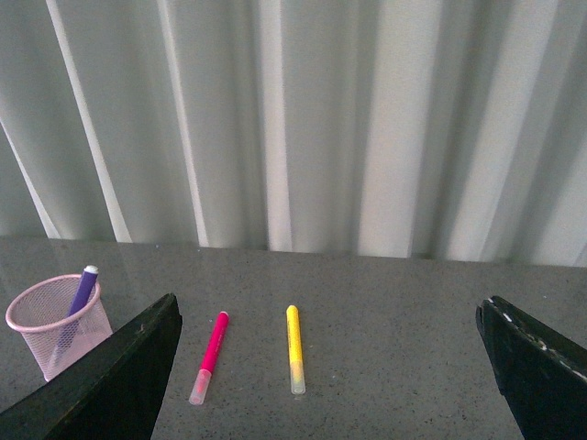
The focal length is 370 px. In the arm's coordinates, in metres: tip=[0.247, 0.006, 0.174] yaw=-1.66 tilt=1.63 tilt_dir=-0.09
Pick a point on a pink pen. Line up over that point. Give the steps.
Pink pen: at (210, 357)
Where the gripper would land: below the image
Error right in the image ≈ -0.116 m
Error up in the image ≈ 0.237 m
Image right, in the arm's axes = (cos(yaw), sin(yaw)) = (cos(-1.66), sin(-1.66)) = (-0.089, -0.996)
Image up, in the arm's axes = (-sin(yaw), cos(yaw)) = (0.996, -0.089)
Move = error right × image right + error up × image up = -0.116 × (-0.089, -0.996) + 0.237 × (0.996, -0.089) = (0.246, 0.094) m
Target = tip + move = (0.247, 0.006) + (0.246, 0.094) = (0.493, 0.100) m
Distance to move = √(0.246² + 0.094²) = 0.263 m
Lined up already (within 0.02 m)? 0.263 ≥ 0.02, so no
